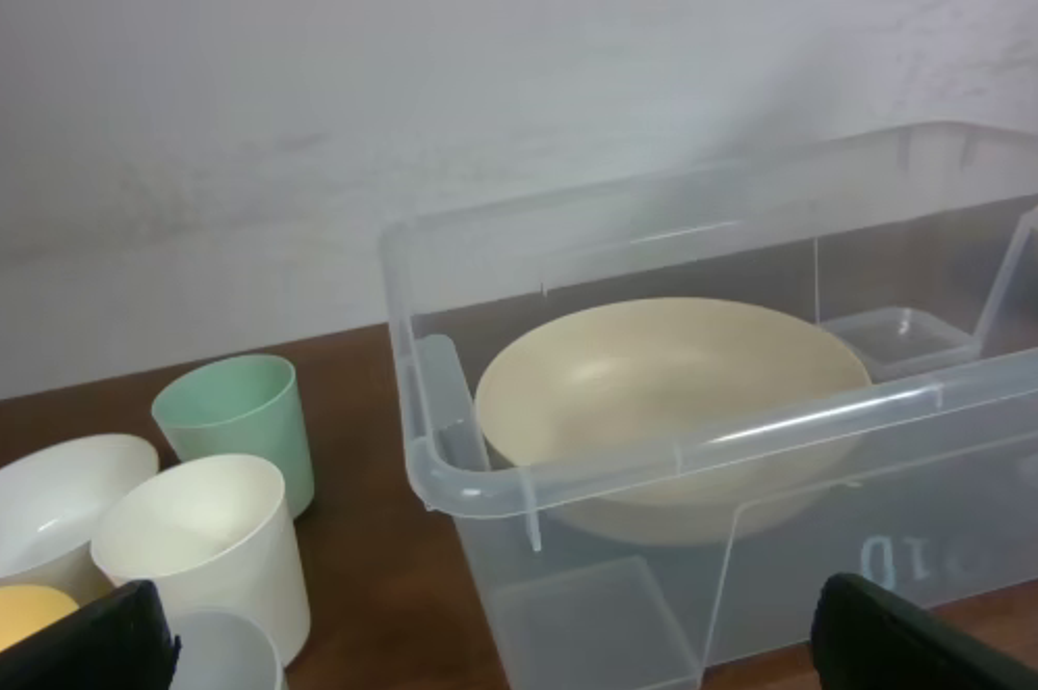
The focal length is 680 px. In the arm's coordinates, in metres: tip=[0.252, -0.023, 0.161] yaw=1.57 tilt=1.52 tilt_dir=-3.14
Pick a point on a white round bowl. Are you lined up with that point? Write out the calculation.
White round bowl: pixel (5, 539)
Going straight down, the gripper lands: below the picture
Gap right in the picture: about -0.315 m
Gap up in the picture: about 0.230 m
Picture right, in the arm's axes = (cos(yaw), sin(yaw)) = (cos(1.57), sin(1.57)) = (0.001, 1.000)
Picture up, in the arm's axes = (-sin(yaw), cos(yaw)) = (-1.000, 0.001)
Move = gap right * picture right + gap up * picture up = -0.315 * (0.001, 1.000) + 0.230 * (-1.000, 0.001) = (-0.230, -0.315) m
Goal = tip + move = (0.252, -0.023) + (-0.230, -0.315) = (0.022, -0.338) m
Distance to move = sqrt((-0.230)^2 + (-0.315)^2) = 0.390 m
Lined up (within 0.02 m)? 0.390 >= 0.02, so no
